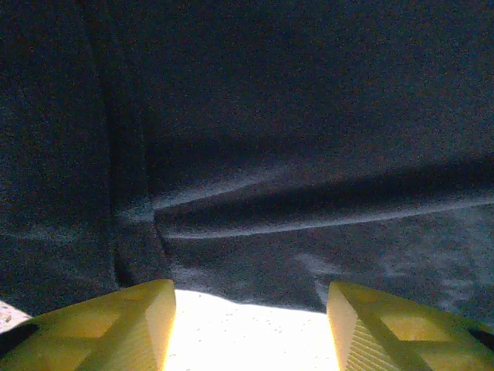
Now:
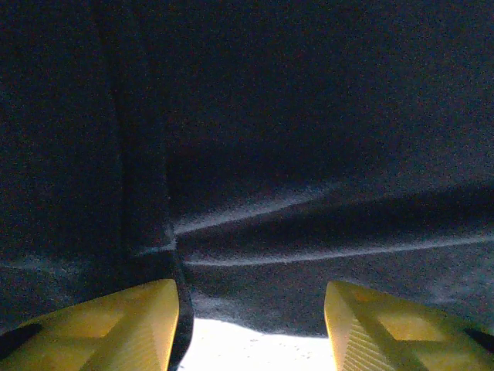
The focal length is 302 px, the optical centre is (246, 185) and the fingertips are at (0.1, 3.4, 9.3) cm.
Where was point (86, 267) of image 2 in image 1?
[81, 232]
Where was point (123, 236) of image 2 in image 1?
[111, 208]
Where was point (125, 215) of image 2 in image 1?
[113, 191]
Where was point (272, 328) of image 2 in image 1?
[248, 298]
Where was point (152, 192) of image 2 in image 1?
[134, 172]
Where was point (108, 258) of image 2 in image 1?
[100, 226]
